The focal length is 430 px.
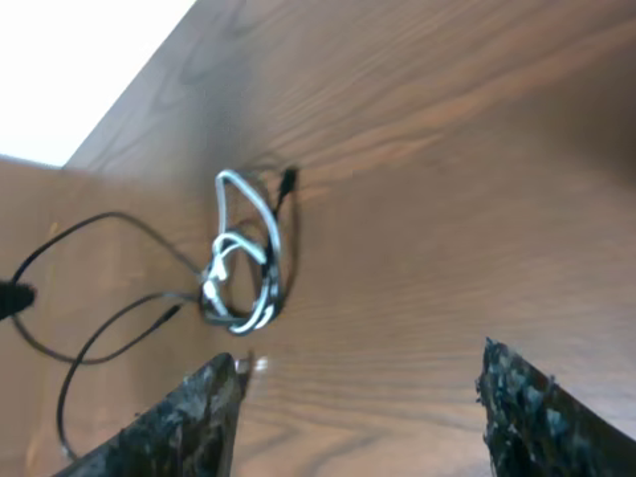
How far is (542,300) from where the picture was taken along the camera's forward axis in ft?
0.689

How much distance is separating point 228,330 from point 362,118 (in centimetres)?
23.7

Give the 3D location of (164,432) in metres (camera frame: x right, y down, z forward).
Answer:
(-0.024, 0.030, 0.069)

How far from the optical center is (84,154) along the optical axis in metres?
0.884

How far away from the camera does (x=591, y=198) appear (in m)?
0.198

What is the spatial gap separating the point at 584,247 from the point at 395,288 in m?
0.116

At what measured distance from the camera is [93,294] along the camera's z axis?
2.413 feet

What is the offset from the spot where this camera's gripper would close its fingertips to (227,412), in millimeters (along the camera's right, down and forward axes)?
(-26, 2, -3)

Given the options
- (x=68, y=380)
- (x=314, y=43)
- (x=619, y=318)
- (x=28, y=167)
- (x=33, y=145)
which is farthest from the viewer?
(x=28, y=167)

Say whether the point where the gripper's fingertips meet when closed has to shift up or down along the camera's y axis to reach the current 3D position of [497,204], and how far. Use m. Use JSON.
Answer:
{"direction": "up", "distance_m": 0.053}

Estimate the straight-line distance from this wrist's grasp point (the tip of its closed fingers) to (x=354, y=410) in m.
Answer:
0.217

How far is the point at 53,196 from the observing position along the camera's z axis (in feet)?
3.316

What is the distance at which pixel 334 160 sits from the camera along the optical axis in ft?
1.111

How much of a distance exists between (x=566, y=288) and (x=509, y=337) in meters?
0.039

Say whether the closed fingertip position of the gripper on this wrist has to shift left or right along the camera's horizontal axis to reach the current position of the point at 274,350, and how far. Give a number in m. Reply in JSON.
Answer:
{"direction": "left", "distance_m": 0.042}

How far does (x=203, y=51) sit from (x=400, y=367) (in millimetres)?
455

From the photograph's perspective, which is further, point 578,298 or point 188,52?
point 188,52

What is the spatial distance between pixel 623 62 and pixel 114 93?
2.509ft

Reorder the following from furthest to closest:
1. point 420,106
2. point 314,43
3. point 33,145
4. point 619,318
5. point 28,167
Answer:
point 28,167 → point 33,145 → point 314,43 → point 420,106 → point 619,318

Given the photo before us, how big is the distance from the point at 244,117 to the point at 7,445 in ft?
2.769

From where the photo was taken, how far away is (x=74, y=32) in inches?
24.25

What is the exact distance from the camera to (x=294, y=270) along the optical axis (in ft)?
1.173

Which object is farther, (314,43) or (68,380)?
(68,380)

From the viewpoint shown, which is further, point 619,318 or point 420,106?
point 420,106

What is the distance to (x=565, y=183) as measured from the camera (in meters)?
0.208

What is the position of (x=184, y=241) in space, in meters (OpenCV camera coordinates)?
(-0.154, 0.004, 0.512)

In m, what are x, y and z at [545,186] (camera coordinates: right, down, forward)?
(0.118, -0.027, 0.215)
